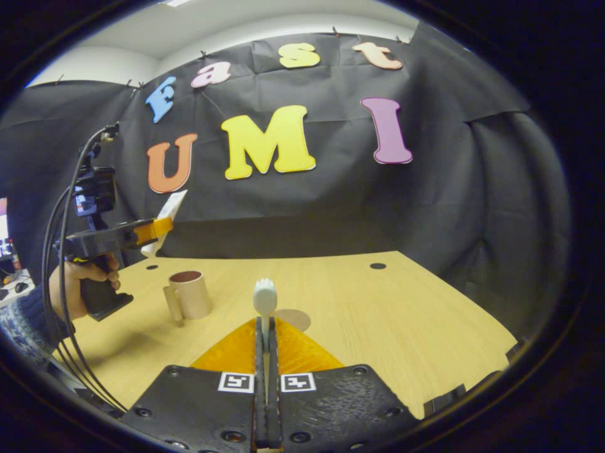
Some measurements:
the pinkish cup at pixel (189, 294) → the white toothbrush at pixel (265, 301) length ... 11.0 in
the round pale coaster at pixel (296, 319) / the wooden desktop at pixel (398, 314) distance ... 8.1 in
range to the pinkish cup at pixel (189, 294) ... 12.2 in
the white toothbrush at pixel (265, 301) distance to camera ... 4.7 in
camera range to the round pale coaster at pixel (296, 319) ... 13.7 in
